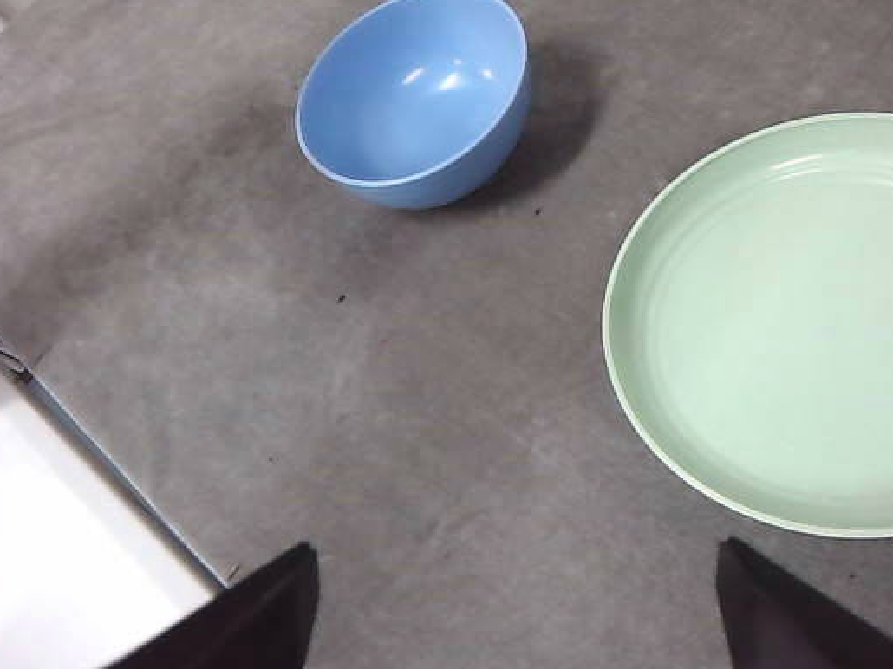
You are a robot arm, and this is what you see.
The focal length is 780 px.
What's the straight-line gap from fingertip to the plate near [841, 321]? I need it in cm. Answer in JSON.
=> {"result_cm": 27.4}
How far the fingers are from the bowl near [413, 96]? I need it in cm. Answer in JSON.
=> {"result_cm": 41.5}
